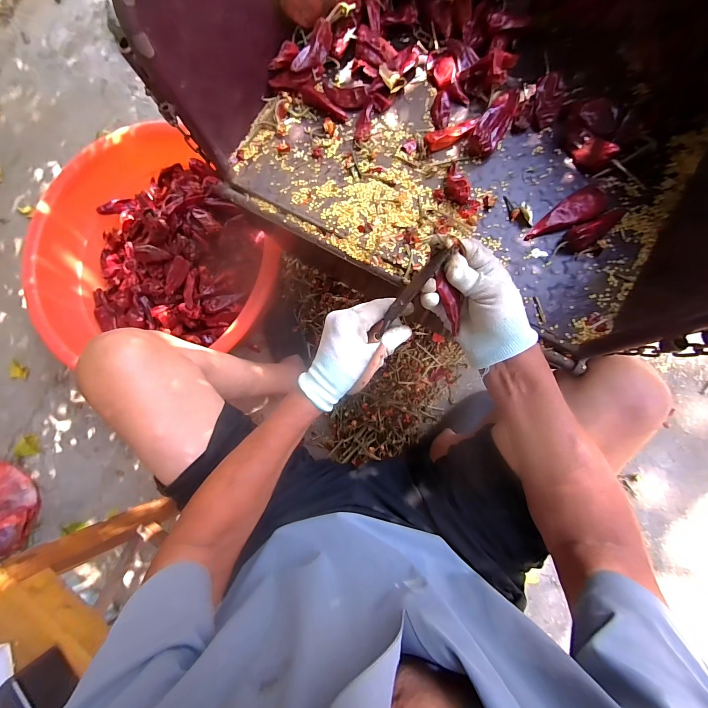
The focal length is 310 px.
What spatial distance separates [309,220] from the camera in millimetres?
416

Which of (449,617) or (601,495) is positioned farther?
(601,495)

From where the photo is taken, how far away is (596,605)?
0.808ft

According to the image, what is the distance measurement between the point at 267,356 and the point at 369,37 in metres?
0.647

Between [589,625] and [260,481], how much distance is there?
0.993ft

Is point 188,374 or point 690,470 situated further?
point 690,470

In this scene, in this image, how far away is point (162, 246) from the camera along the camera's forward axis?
648 millimetres

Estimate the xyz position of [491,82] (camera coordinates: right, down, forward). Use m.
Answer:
(0.170, -0.338, 0.386)

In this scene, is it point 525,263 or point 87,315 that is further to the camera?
point 87,315

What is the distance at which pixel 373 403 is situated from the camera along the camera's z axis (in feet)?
2.295

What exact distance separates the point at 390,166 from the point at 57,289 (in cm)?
80.3

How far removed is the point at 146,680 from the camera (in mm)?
189

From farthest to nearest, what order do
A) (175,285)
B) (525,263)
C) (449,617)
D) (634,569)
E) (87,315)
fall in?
(87,315), (175,285), (525,263), (634,569), (449,617)

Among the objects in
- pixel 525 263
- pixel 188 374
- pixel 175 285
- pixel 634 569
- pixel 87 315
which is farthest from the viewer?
pixel 87 315

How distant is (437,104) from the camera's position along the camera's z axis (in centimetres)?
41.0

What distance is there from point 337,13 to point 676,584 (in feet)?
3.831

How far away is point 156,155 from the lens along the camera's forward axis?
73.4 cm

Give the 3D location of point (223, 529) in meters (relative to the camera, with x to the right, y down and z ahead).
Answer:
(-0.132, 0.177, 0.312)

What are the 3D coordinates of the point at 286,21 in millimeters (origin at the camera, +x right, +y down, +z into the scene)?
(-90, -442, 412)

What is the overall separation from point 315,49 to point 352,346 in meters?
0.407

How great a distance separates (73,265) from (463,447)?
3.139 feet

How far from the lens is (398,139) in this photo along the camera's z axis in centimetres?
41.7

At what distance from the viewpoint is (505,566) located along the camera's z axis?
363 millimetres
